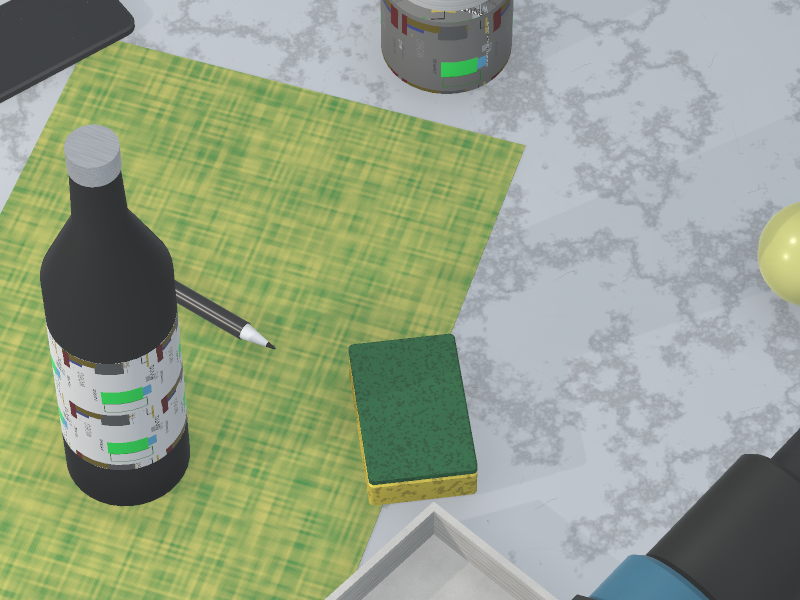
lens-to-bottle located at (114, 336) distance (m) ... 1.92
the marker located at (218, 315) distance from viewpoint (m) ... 2.13
further back: the sponge located at (412, 419) or the point at (633, 591) ... sponge located at (412, 419)
range to the point at (271, 381) (m) ... 2.12
spatial distance the sponge located at (412, 419) to the bottle located at (114, 336) (m) ... 0.23
dist the marker located at (218, 315) to the point at (783, 252) (m) ... 0.35
